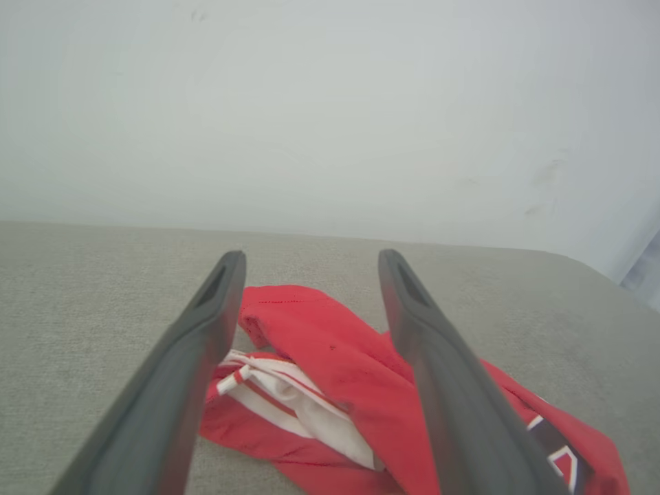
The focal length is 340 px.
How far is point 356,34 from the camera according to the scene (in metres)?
0.504

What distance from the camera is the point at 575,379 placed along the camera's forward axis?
323 millimetres

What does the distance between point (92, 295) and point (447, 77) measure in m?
0.605

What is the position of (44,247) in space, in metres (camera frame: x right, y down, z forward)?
(-0.302, 0.000, 0.341)

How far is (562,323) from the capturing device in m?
0.406

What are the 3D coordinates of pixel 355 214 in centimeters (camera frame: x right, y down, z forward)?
(4.8, -6.6, 66.4)

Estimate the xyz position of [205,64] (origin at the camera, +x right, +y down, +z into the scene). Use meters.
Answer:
(-0.181, -0.265, 0.473)

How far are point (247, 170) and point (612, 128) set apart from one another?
798mm

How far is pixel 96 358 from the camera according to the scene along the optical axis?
237 mm

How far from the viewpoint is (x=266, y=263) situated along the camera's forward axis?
38.7 centimetres

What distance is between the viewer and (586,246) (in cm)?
90.2

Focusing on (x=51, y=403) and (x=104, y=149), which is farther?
(x=104, y=149)

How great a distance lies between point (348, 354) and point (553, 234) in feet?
2.776

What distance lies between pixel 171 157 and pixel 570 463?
578mm

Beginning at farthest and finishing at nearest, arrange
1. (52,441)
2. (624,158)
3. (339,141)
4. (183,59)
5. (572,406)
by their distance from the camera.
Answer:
(624,158) > (339,141) > (183,59) > (572,406) > (52,441)

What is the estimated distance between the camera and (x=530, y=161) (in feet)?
2.338

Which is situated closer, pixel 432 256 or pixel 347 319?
pixel 347 319

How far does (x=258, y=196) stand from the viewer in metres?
0.595

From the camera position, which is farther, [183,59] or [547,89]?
[547,89]

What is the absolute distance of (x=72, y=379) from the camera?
220 mm

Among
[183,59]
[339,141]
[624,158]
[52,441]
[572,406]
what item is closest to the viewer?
[52,441]

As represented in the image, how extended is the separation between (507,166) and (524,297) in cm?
37.1

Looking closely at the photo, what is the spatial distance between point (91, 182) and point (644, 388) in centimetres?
75.9
